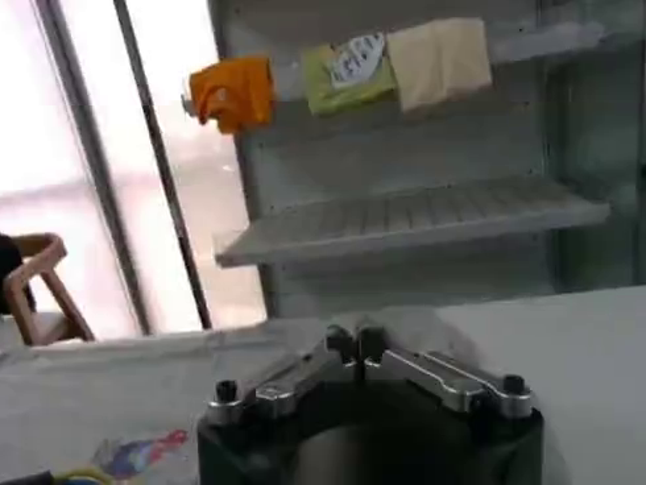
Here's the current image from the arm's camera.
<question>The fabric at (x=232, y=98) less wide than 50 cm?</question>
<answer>Yep</answer>
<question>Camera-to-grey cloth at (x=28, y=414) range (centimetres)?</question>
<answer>The range from the camera to the grey cloth at (x=28, y=414) is 40.5 cm.</answer>
